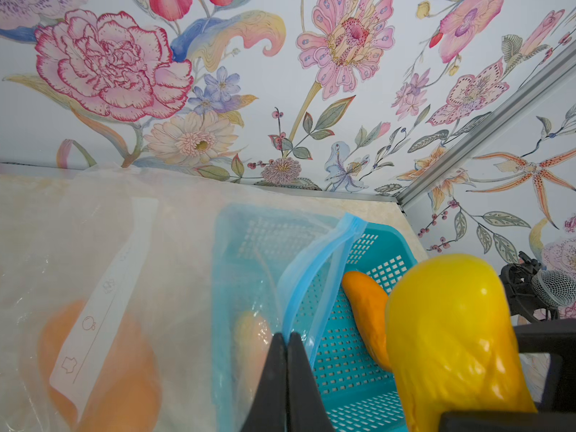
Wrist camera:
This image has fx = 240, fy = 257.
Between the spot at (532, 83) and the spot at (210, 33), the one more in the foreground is the spot at (210, 33).
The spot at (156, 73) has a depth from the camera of thirty centimetres.
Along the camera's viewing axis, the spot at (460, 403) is ten centimetres out.
